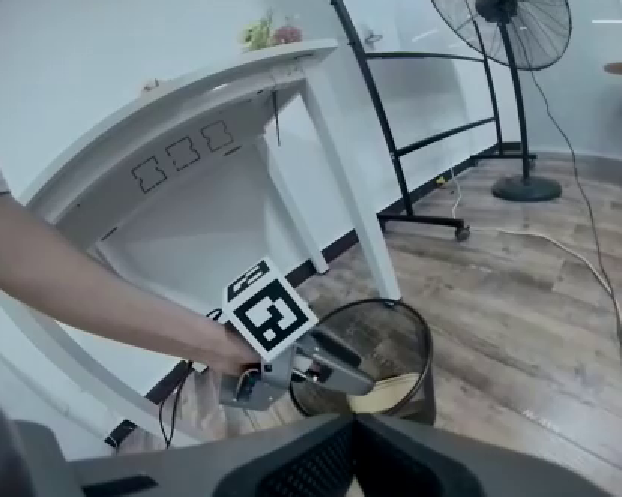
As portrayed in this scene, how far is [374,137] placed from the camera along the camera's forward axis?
1240 millimetres

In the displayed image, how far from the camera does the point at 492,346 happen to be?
0.405 m

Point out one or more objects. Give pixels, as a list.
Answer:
- standing fan (502, 6)
- bin (403, 325)

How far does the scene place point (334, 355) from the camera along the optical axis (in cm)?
28.6

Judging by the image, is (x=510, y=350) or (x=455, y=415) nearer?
(x=455, y=415)

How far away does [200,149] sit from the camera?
0.586 meters

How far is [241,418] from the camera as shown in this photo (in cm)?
59.9

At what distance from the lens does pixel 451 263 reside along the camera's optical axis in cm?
74.9

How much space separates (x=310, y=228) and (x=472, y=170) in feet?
4.954

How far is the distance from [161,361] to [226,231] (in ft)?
2.132

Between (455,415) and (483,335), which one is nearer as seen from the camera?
(455,415)

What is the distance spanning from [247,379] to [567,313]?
755 mm

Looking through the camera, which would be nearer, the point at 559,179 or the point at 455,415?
the point at 455,415

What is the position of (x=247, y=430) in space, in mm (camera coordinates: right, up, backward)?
(-223, -527, -548)

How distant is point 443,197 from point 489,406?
1.331 meters

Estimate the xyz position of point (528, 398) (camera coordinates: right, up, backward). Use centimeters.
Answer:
(43.8, -29.1, -25.6)

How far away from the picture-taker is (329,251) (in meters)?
1.218

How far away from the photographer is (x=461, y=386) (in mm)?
366
